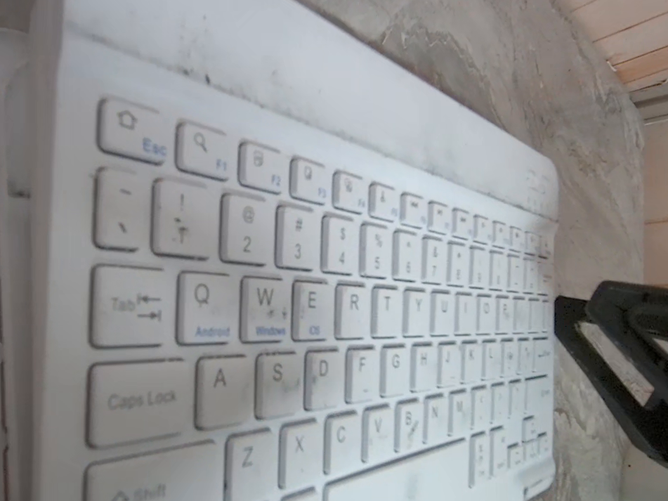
Operator: Which of these two is further from the camera: the spot at pixel (282, 225), the spot at pixel (140, 10)?
A. the spot at pixel (140, 10)
B. the spot at pixel (282, 225)
Robot: B
Operator: Let me know the depth of the white-keyed keypad at pixel (315, 328).
A. 6.3 centimeters
B. 12.8 centimeters
Robot: B
Operator: I want to know how far the spot at pixel (540, 345) is from the camera.
A. 24.7 centimeters
B. 39.2 centimeters
Robot: A
Operator: The spot at pixel (395, 298): more than 10 centimeters from the lens or not?
A. No
B. Yes
Robot: B
Operator: From the camera, how far is the spot at pixel (320, 169)?
A. 9.2 centimeters
B. 19.0 centimeters
C. 13.2 centimeters
Robot: C
Operator: How far away does the spot at pixel (69, 459) sit from the point where this was shot?
A. 17.1 centimeters
B. 37.2 centimeters
C. 7.9 centimeters
D. 81.0 centimeters
Robot: C
